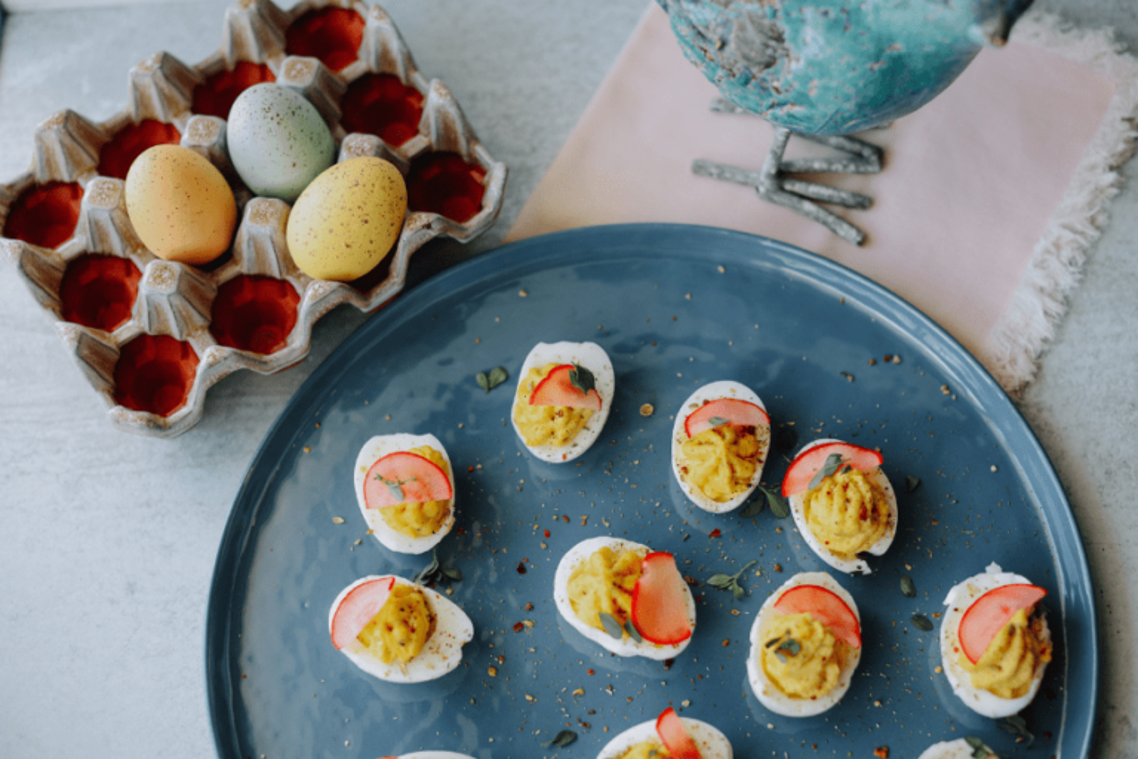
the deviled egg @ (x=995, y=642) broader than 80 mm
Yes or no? no
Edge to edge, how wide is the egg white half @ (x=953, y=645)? 40 mm
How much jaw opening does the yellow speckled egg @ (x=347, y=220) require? 40 mm
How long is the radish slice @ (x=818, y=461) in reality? 38 mm
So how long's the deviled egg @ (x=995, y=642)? 56 mm
